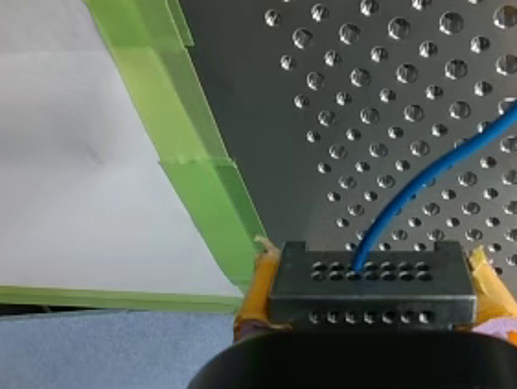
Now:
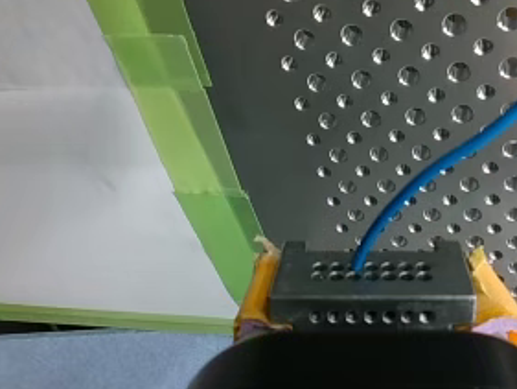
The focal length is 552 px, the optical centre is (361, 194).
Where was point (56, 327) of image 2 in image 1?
[48, 308]
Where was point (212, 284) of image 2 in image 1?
[203, 260]
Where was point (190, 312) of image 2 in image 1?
[182, 290]
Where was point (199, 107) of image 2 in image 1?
[182, 70]
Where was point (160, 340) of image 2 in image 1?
[153, 319]
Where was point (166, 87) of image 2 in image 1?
[146, 47]
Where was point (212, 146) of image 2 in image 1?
[197, 112]
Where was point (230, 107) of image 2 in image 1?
[215, 69]
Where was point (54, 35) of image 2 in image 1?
out of view
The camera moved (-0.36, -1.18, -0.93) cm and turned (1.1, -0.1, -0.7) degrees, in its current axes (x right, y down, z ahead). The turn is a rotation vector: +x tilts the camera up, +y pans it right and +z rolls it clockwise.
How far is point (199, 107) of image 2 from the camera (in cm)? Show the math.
Same point in image 1: (182, 70)
Lens distortion: small
Corrected for the turn = (182, 70) rotated by (-1.1, 0.1, 0.7) degrees = (185, 79)
Shift in y = 79 − 107 = -28 px
Pixels from centre = 79 − 194 = -115 px
Depth = (focal length × move down − pixels from centre × move ahead) ÷ shift = (552 × (-1.18) − (-115) × (-0.93)) ÷ (-28) = (-651.36 − 106.95) ÷ (-28) = -758.31 ÷ (-28) = 27.1 cm
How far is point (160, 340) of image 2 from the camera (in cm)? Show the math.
Same point in image 1: (153, 319)
Lens distortion: small
Corrected for the turn = (153, 319) rotated by (-1.1, 0.1, 0.7) degrees = (152, 328)
Shift in y = 328 − 340 = -12 px
Pixels from centre = 328 − 194 = 134 px
Depth = (focal length × move down − pixels from centre × move ahead) ÷ shift = (552 × (-1.18) − 134 × (-0.93)) ÷ (-12) = (-651.36 − (-124.62)) ÷ (-12) = -526.74 ÷ (-12) = 43.9 cm
